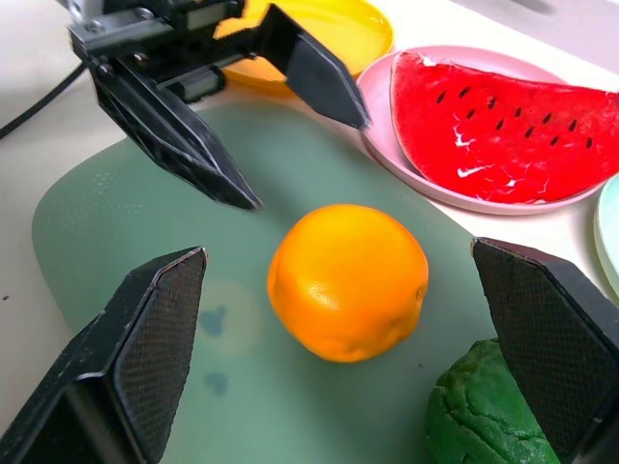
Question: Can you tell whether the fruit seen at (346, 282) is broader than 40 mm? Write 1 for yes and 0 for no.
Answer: 1

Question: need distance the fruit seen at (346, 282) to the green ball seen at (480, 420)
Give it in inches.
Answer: 2.5 in

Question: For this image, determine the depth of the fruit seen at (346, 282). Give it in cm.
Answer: 15.0 cm

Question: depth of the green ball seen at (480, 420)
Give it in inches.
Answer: 4.9 in

